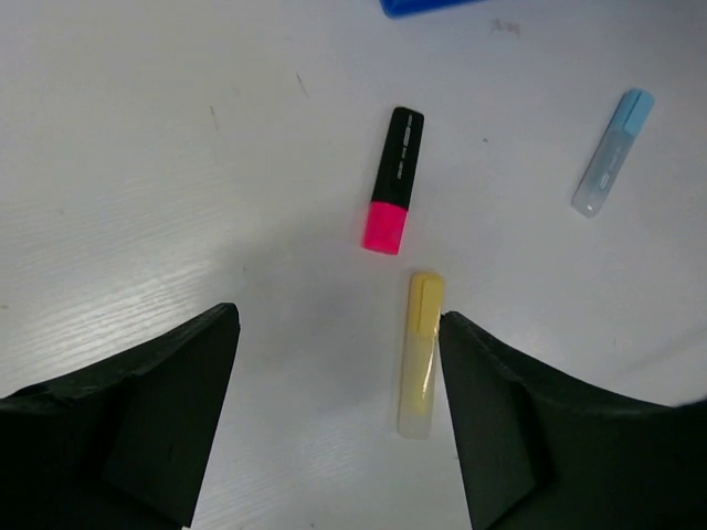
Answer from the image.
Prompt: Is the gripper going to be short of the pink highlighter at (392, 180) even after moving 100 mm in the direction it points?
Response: yes

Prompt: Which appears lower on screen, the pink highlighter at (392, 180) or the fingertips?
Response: the fingertips

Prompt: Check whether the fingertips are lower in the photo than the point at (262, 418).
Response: no

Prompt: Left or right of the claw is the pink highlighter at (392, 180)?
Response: right

